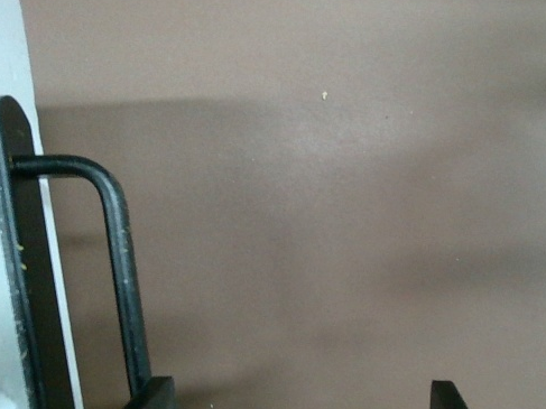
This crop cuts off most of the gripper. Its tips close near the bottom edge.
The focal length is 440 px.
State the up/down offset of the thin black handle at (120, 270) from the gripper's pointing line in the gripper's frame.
Up 55 mm
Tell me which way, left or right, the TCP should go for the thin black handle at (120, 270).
Left
